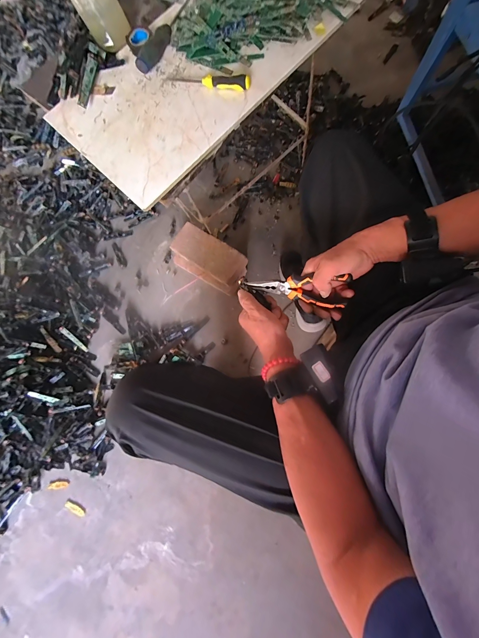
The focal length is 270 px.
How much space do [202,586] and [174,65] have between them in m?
1.19

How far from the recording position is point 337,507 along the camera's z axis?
0.28 meters

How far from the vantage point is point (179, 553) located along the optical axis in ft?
2.62

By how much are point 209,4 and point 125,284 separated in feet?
2.34

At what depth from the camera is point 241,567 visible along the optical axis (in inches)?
30.17

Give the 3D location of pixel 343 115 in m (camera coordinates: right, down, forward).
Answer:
(0.331, -0.647, 0.755)

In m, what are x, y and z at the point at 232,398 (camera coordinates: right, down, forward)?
(-0.006, 0.108, 0.407)

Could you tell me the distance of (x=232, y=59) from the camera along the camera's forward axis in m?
0.44

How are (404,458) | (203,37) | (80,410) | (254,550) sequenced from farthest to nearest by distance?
1. (80,410)
2. (254,550)
3. (203,37)
4. (404,458)

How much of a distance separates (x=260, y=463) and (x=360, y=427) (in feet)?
0.42

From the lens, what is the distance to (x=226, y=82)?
1.411ft

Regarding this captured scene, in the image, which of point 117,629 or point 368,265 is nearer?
point 368,265

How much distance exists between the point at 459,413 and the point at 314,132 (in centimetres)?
89.1

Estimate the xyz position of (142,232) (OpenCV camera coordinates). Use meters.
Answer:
(-0.319, -0.302, 0.919)

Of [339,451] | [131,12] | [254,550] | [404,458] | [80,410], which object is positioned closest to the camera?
[404,458]

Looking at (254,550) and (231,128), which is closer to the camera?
(231,128)

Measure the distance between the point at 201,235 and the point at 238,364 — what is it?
15.99 inches

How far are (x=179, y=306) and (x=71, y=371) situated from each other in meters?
0.36

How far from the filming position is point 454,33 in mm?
435

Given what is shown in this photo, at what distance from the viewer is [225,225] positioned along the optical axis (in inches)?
34.75

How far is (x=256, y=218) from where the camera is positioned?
2.881 ft

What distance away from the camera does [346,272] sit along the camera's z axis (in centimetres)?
36.2

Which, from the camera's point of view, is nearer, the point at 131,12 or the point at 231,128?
the point at 231,128
